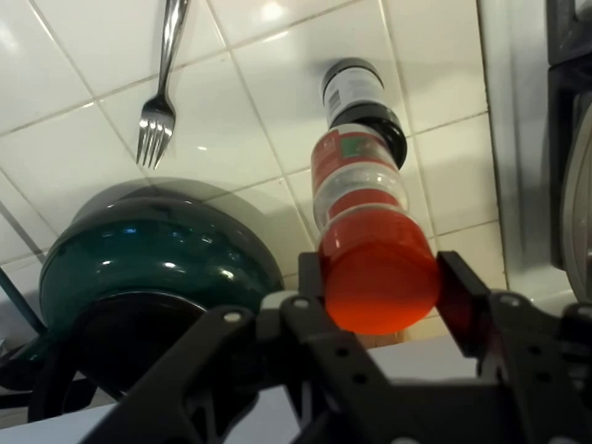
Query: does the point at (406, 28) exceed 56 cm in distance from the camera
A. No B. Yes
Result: A. No
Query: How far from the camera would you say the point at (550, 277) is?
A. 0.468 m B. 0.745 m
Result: A. 0.468 m
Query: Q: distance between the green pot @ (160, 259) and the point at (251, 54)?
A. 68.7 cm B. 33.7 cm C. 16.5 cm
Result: C. 16.5 cm
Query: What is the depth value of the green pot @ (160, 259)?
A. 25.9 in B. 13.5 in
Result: B. 13.5 in
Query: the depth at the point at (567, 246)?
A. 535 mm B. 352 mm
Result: B. 352 mm
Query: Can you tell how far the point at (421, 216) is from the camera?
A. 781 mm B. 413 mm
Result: B. 413 mm
